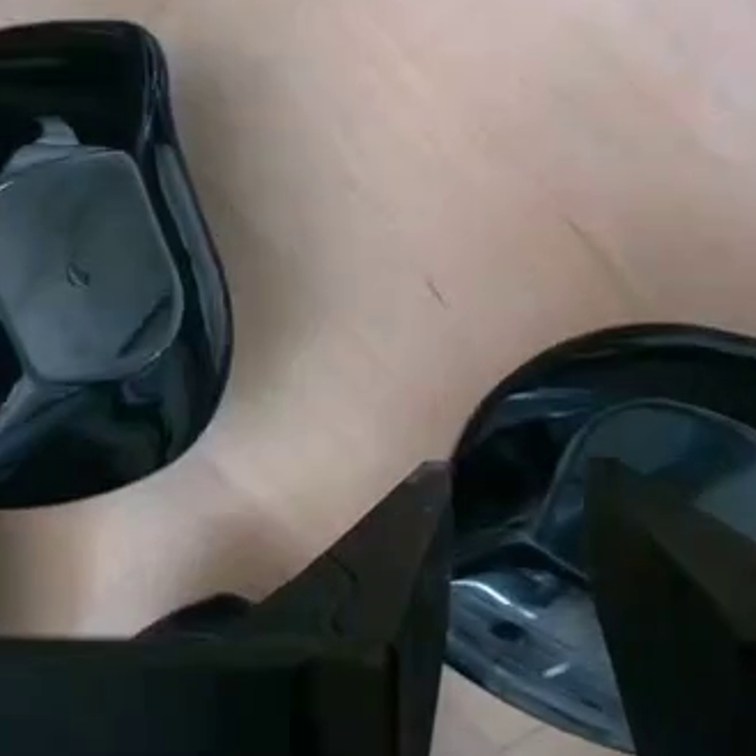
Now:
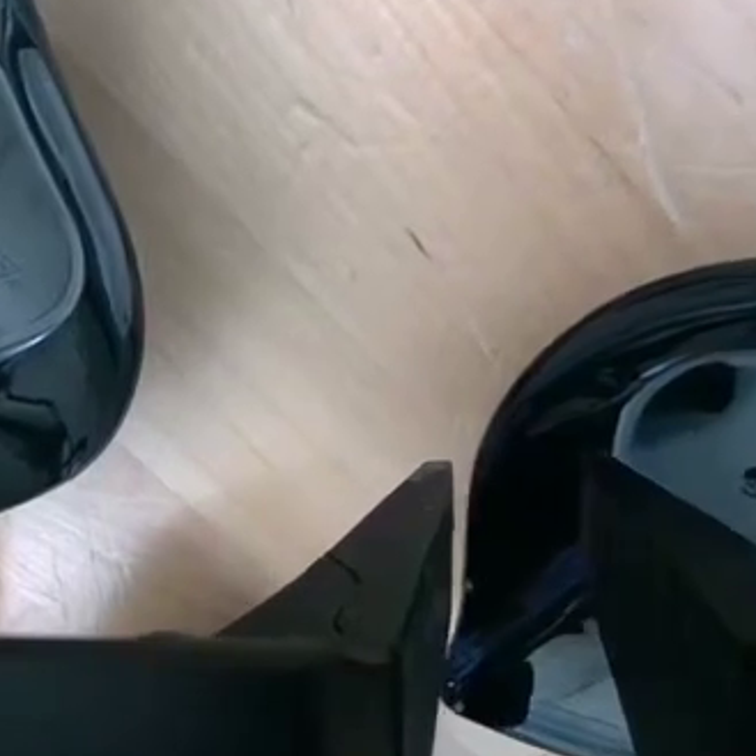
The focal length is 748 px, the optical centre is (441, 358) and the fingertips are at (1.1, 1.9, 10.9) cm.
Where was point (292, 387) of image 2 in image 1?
[336, 404]
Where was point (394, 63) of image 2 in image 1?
[422, 161]
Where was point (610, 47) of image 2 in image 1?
[579, 151]
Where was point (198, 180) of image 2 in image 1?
[280, 253]
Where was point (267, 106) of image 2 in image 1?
[330, 193]
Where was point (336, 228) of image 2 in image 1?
[376, 282]
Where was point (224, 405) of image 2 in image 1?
[284, 420]
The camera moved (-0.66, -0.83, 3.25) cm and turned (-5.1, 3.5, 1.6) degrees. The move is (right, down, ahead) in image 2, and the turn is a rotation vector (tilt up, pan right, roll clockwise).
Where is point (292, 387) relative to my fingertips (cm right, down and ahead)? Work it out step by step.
In image 1: (336, 404)
Lens distortion: small
Without the rotation = (336, 404) rotated by (5.1, -3.5, -1.6) degrees = (290, 341)
Parallax in y = 341 − 387 = -46 px
Pixels from centre = 341 − 358 = -17 px
Depth = (focal length × move down − pixels from centre × move ahead) ÷ parallax = (748 × (-0.83) − (-17) × 3.25) ÷ (-46) = (-620.84 − (-55.25)) ÷ (-46) = -565.59 ÷ (-46) = 12.3 cm
Right of the camera = (x − centre x) × depth ÷ focal length = (292 − 441) × 12.3 ÷ 748 = -2.5 cm
Down from the camera = (y − centre y) × depth ÷ focal length = (387 − 358) × 12.3 ÷ 748 = 0.5 cm
From the fingertips = (right, down, depth) − fingertips = (-2.5, 0.5, 12.3) − (1.1, 1.9, 10.9) = (-3.6, -1.4, 1.4) cm
Between the fingers? no
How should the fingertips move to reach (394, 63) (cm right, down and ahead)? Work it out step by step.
In image 1: (422, 161)
Lens distortion: small
Without the rotation = (422, 161) rotated by (5.1, -3.5, -1.6) degrees = (368, 88)
Parallax in x = 368 − 394 = -26 px
Pixels from centre = 368 − 441 = -73 px
Depth = (focal length × move right − pixels from centre × move ahead) ÷ parallax = (748 × (-0.66) − (-73) × 3.25) ÷ (-26) = (-493.68 − (-237.25)) ÷ (-26) = -256.43 ÷ (-26) = 9.9 cm
Right of the camera = (x − centre x) × depth ÷ focal length = (394 − 441) × 9.9 ÷ 748 = -0.6 cm
Down from the camera = (y − centre y) × depth ÷ focal length = (63 − 358) × 9.9 ÷ 748 = -3.9 cm
From the fingertips = (right, down, depth) − fingertips = (-0.6, -3.9, 9.9) − (1.1, 1.9, 10.9) = (-1.7, -5.8, -1.0) cm
Between the fingers? no
